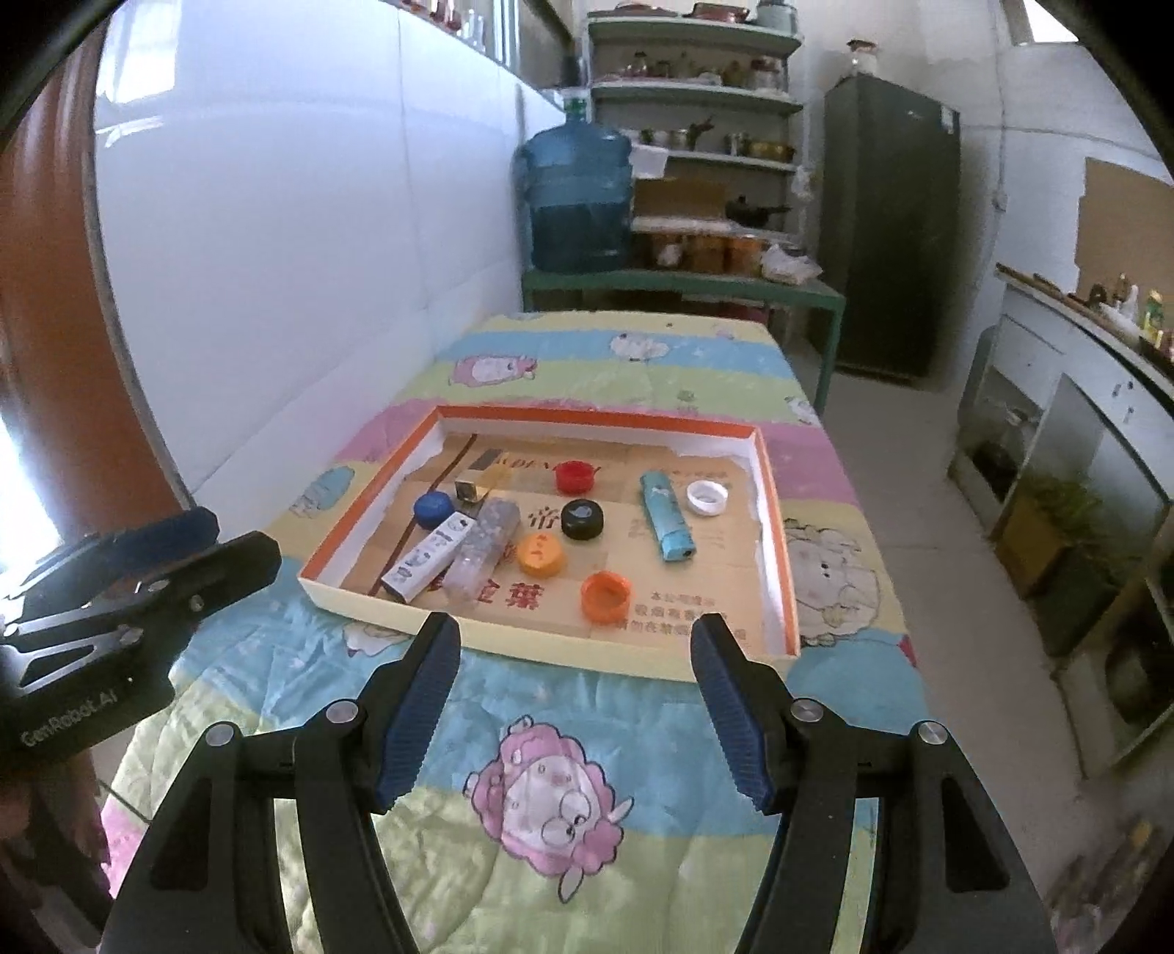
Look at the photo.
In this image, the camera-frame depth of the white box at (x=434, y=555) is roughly 288 mm.
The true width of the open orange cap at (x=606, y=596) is 31 mm.
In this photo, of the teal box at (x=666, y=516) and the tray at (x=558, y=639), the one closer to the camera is the tray.
